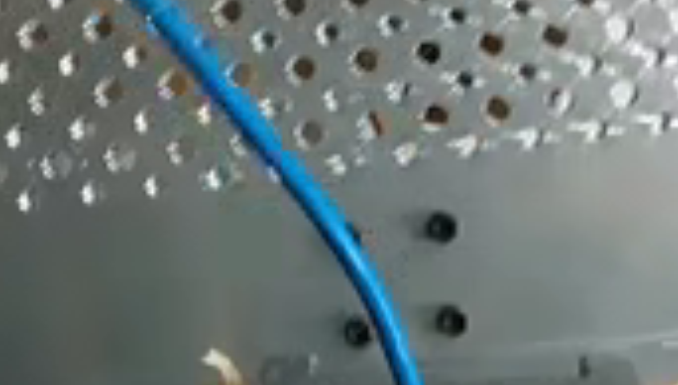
1. What's the distance to the spot at (49, 267) from the camera position?
About 38.7 centimeters.
2. Does the spot at (418, 121) sit beyond the 90 centimeters mark from the camera?
No.
3. What's the spatial distance between the spot at (275, 303) and the spot at (287, 244)?
About 2.0 centimeters.
4. Check whether the distance from the camera to the spot at (275, 303) exceeds 80 centimeters.
No.
5. How much distance separates the camera from the spot at (287, 295)?
About 38.2 centimeters.
6. Estimate the camera's range to the spot at (287, 244).
About 38.1 centimeters.
7. Could you estimate how far the spot at (57, 287) is from the camera?
About 38.7 centimeters.
8. The spot at (287, 295) from the spot at (418, 121), distance?
About 6.9 centimeters.
